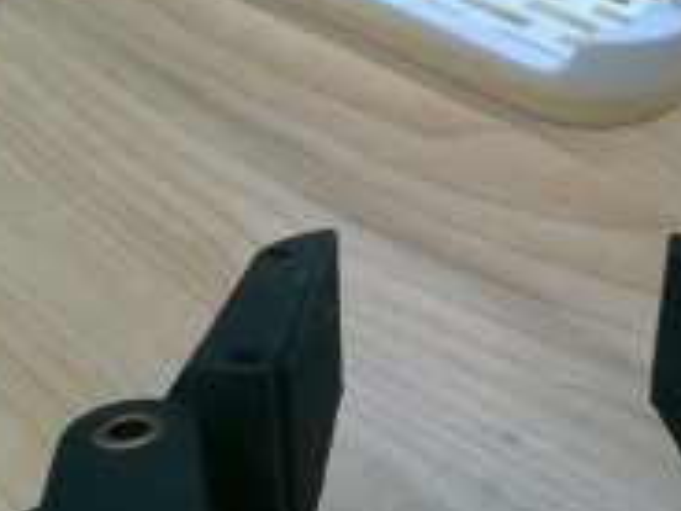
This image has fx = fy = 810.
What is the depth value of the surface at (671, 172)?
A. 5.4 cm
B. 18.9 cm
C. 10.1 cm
B. 18.9 cm
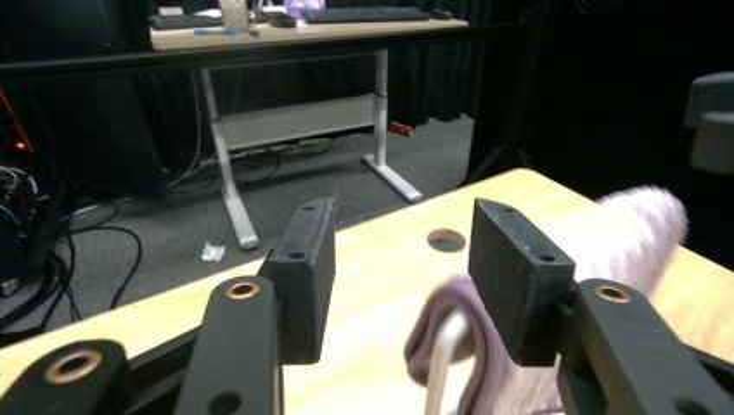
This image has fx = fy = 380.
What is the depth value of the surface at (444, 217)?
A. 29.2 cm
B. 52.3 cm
B. 52.3 cm
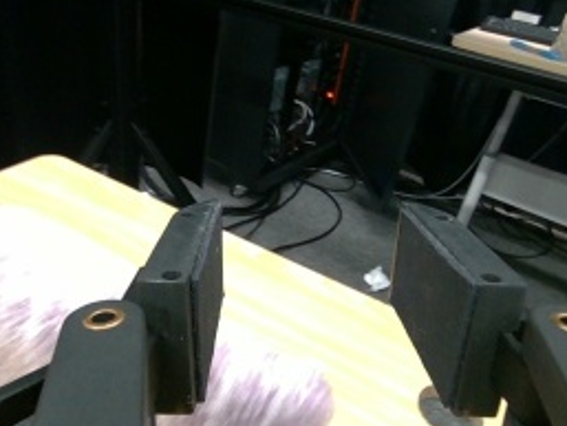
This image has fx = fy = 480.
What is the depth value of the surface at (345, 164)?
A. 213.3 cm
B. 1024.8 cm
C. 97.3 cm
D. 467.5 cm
A. 213.3 cm
